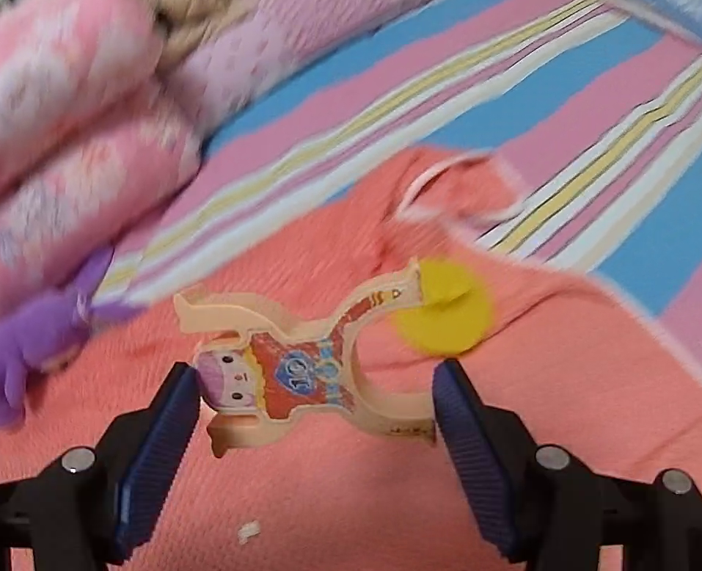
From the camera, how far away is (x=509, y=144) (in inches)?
17.50

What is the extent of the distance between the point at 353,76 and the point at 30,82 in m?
0.407

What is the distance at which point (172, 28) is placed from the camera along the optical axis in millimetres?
520

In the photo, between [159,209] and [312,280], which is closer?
[312,280]

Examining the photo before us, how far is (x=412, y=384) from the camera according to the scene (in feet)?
1.082

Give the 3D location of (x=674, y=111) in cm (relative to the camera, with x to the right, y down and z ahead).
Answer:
(39.6, -20.0, 41.3)

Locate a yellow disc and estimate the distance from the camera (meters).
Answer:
[448,319], 0.328 meters

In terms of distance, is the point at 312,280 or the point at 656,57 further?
the point at 656,57

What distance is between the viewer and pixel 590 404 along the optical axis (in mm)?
287

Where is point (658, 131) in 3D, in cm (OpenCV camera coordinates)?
(35.1, -16.6, 40.3)

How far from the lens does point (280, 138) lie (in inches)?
21.01

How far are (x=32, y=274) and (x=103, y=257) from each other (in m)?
0.093

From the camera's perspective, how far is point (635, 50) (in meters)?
0.488

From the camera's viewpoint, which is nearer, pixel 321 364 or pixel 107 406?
pixel 321 364

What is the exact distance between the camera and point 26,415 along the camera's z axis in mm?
391

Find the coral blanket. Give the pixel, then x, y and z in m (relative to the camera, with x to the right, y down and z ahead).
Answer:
[584,422], at (0.167, 0.099, 0.282)

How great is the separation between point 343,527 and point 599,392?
0.677ft

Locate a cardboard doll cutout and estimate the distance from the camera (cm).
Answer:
[287,385], 11.4 cm

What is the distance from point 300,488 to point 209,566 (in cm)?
10.0

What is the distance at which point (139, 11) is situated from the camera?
0.368 m
